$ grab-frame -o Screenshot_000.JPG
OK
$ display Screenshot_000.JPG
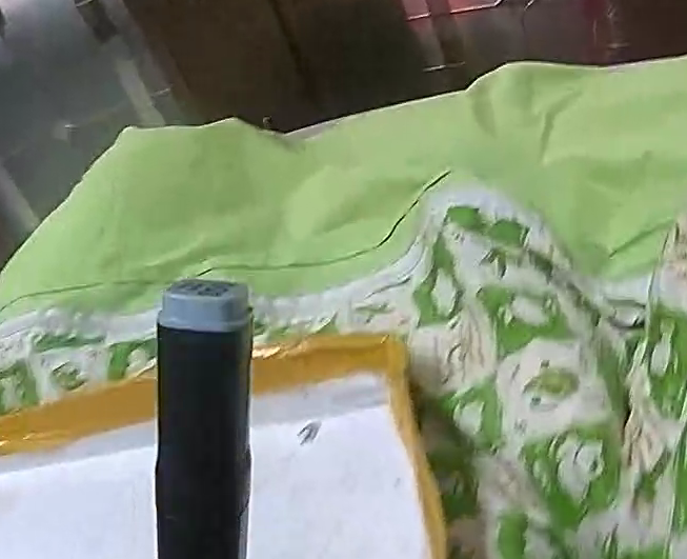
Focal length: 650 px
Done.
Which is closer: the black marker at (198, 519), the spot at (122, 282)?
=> black marker at (198, 519)
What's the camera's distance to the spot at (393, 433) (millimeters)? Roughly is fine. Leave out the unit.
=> 296
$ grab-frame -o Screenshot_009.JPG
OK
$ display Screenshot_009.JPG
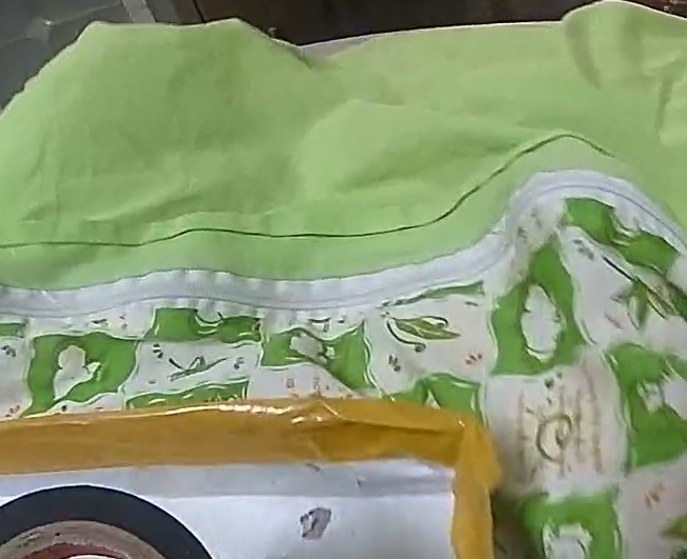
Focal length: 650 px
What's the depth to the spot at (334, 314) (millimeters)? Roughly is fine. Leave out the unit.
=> 268
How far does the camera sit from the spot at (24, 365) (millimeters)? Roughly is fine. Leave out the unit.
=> 228
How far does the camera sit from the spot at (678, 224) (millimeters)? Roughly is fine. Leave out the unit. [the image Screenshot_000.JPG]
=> 244
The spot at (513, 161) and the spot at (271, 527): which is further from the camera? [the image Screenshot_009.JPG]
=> spot at (513, 161)
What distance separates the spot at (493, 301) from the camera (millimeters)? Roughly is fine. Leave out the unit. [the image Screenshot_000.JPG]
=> 289
